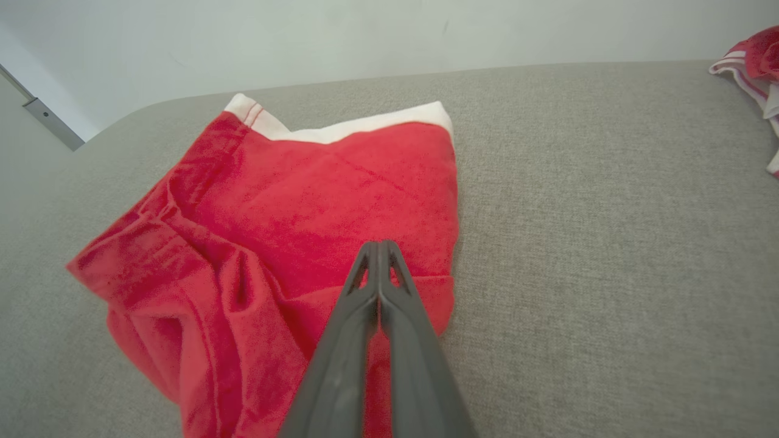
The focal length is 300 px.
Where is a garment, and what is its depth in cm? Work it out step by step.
Position in the image: (215, 268)
Endpoints: (126, 354), (450, 140)
Span in pixels = sqrt((450 - 126)^2 + (354 - 140)^2) = 388 px
True span: about 20.2 cm
Distance from the camera = focal length * true span / span in pixels = 300 * 20.2 / 388 = 15.6 cm
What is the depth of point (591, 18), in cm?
37.3
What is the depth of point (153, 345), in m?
0.137
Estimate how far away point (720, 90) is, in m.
0.211
